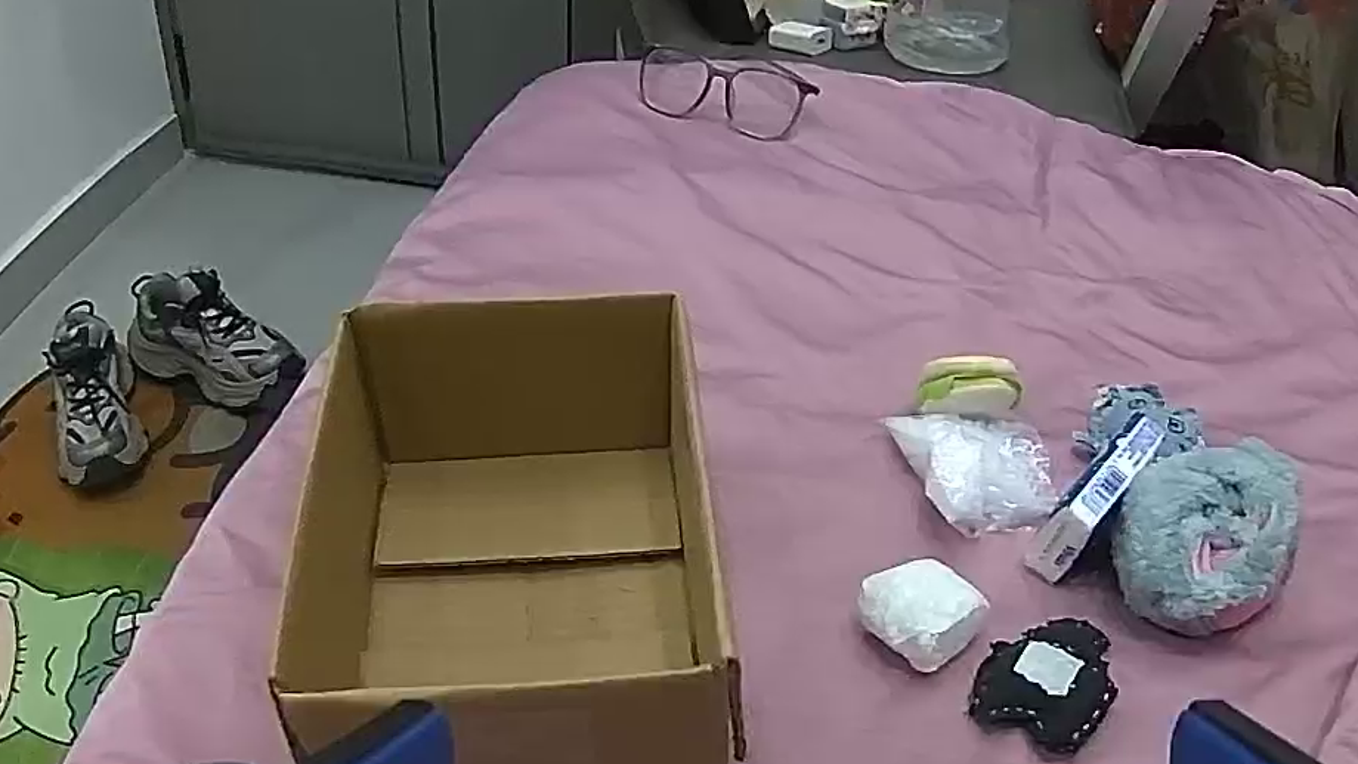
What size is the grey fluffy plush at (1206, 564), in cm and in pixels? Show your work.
Physical size ~ 8.3 cm
Endpoints: (1206, 447), (1206, 634)
Size in the image = 634 - 447 = 187 px
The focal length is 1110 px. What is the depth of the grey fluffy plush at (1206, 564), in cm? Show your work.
Depth = focal length * physical size / size in the image = 1110 * 8.3 / 187 = 49.3 cm
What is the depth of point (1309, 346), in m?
0.652
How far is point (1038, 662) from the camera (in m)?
0.445
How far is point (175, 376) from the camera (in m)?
1.180
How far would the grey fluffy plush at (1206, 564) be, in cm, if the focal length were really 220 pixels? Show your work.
Depth = focal length * physical size / size in the image = 220 * 8.3 / 187 = 9.8 cm
